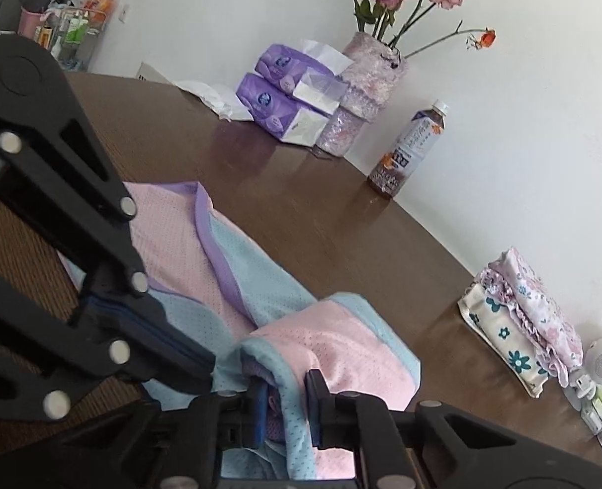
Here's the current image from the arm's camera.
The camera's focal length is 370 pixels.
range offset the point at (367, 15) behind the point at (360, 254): 18.4 centimetres
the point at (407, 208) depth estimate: 71.8 centimetres
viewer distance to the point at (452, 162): 65.8 centimetres
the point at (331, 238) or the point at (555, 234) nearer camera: The point at (331, 238)
